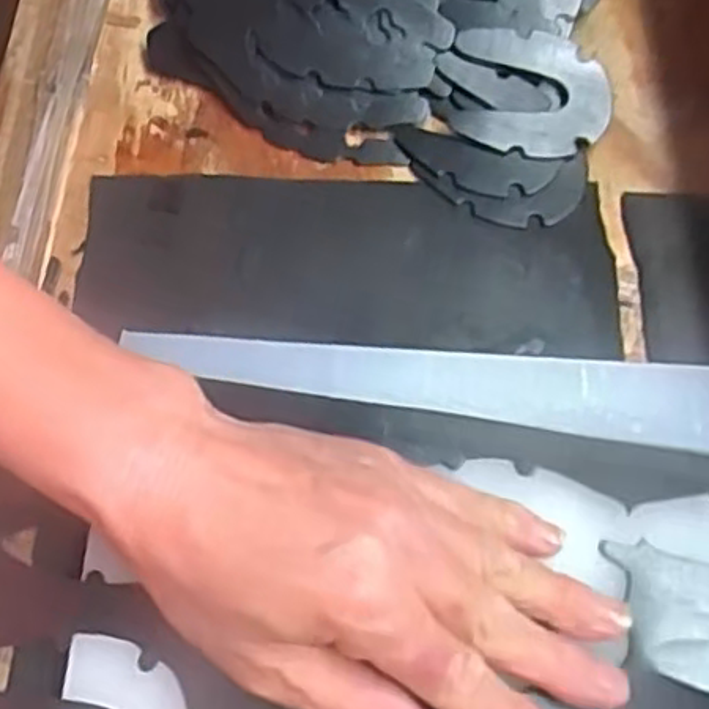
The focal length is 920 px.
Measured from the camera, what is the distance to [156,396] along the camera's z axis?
0.315 m

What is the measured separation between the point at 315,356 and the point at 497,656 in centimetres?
12.8

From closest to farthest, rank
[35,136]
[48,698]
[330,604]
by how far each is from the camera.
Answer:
[330,604] → [48,698] → [35,136]

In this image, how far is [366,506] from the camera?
299 mm

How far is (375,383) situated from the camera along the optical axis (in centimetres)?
37.0

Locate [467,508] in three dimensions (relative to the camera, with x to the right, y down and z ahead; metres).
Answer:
(0.039, 0.053, 0.337)

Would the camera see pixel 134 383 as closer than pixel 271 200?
Yes

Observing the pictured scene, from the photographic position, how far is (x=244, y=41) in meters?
0.435

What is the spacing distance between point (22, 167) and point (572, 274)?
0.254 m

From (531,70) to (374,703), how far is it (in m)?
0.290

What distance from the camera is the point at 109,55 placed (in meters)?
0.461

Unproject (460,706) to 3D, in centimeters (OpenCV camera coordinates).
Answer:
(3.3, 10.9, 30.6)

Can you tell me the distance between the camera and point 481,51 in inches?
17.25

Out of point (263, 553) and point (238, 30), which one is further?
point (238, 30)

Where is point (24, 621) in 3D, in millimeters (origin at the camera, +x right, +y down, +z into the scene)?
(-117, 94, 334)

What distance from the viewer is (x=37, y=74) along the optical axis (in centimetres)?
42.6

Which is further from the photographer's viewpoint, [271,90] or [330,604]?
[271,90]

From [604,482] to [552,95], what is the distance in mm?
191

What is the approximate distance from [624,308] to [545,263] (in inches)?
1.51

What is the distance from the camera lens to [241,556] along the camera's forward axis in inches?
11.46

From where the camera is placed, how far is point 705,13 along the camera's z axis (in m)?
0.484

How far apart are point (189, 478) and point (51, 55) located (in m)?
0.248

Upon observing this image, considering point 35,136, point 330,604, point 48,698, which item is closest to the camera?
point 330,604
